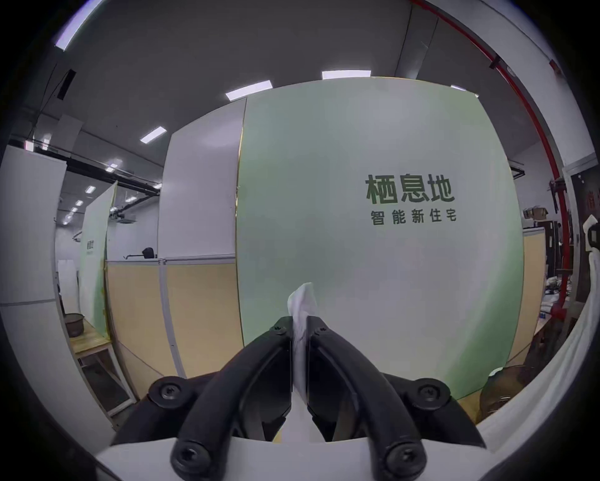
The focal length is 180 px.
### Estimate the camera's range to the point at (447, 171).
436 mm

### Please tell me the depth of the point at (185, 352) as seen from the camera.
583 mm

### which is nearer, the point at (214, 333) or the point at (443, 259)
The point at (443, 259)

### Quick one: depth of the point at (254, 184)?
567 mm

